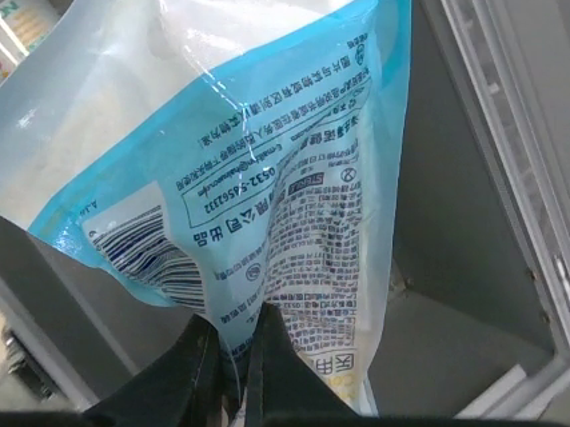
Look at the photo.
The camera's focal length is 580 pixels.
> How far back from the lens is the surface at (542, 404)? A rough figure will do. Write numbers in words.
two hundred twenty-four millimetres
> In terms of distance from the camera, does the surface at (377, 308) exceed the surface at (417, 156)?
no
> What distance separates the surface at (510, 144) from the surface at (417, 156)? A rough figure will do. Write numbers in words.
fifty-five millimetres
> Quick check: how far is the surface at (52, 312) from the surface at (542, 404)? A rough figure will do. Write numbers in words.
one hundred eighty-three millimetres
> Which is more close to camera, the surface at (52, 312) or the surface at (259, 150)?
the surface at (259, 150)
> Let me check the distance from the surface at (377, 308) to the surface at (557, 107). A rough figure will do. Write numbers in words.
one hundred thirteen millimetres
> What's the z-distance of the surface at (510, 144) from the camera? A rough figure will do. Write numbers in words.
two hundred two millimetres
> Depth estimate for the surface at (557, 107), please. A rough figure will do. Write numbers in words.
two hundred nine millimetres
